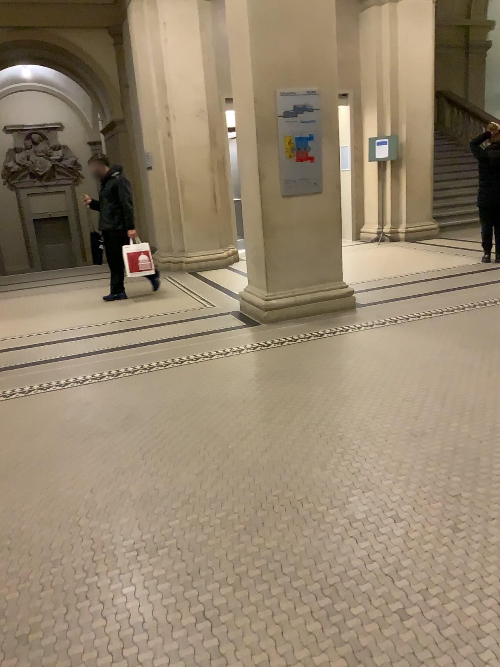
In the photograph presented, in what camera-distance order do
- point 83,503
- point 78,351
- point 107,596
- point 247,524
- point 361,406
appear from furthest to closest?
point 78,351
point 361,406
point 83,503
point 247,524
point 107,596

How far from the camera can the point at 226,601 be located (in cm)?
187

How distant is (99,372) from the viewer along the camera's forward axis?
14.0 ft

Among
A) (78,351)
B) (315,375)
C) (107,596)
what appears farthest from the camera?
(78,351)

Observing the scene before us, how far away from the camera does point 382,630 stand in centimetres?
170

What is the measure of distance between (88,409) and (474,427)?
233 cm

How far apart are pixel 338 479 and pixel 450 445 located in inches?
24.8

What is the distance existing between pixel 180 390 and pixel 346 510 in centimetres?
174

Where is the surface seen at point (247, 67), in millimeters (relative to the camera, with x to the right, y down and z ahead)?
(-13, -2249, 4805)

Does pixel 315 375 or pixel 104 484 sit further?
pixel 315 375

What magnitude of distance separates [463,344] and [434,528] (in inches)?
91.2

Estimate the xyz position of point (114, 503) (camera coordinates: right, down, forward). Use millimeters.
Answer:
(-608, 799, 2498)

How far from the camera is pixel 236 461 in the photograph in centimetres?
278

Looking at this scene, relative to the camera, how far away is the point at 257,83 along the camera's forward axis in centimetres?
489

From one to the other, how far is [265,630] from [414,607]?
0.49 meters

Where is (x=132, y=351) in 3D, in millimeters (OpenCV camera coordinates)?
(-992, 219, 4719)

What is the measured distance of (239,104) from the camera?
488 centimetres

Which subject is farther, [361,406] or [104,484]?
[361,406]

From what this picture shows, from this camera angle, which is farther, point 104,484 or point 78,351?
point 78,351

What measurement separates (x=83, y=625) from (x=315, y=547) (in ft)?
2.82

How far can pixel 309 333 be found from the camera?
15.7 feet

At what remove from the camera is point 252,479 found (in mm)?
2605

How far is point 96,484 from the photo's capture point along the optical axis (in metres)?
2.66
